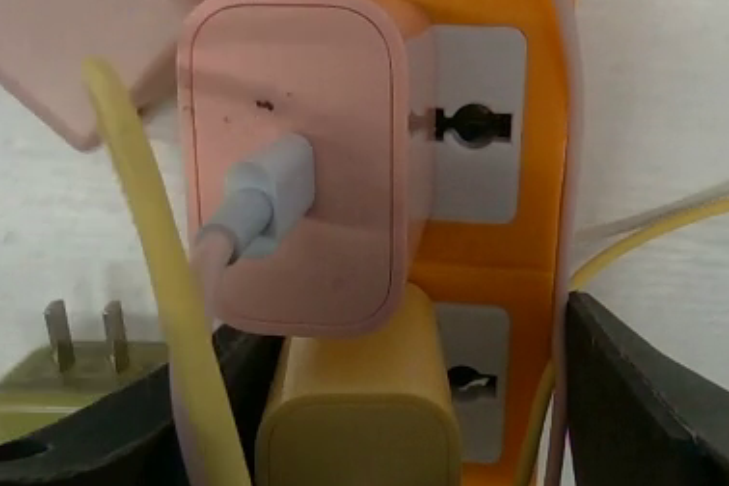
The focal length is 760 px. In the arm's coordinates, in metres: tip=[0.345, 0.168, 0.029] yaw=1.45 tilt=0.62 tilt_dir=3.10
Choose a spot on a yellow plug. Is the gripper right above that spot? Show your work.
Yellow plug: pixel (357, 429)
Spot straight below the gripper: (428, 311)
Gap right in the image ≈ -0.006 m
Gap up in the image ≈ 0.006 m (measured parallel to the ground, though from here the point appears below the landing spot)
Image right, in the arm's axes = (cos(yaw), sin(yaw)) = (cos(1.45), sin(1.45)) = (0.121, 0.993)
Image up, in the arm's axes = (-sin(yaw), cos(yaw)) = (-0.993, 0.121)
Move = gap right × image right + gap up × image up = -0.006 × (0.121, 0.993) + 0.006 × (-0.993, 0.121) = (-0.007, -0.005) m
Target = tip + move = (0.345, 0.168) + (-0.007, -0.005) = (0.338, 0.163) m
Length of the move = √((-0.007)² + (-0.005)²) = 0.009 m
Lined up (within 0.02 m)? 0.009 < 0.02, so yes
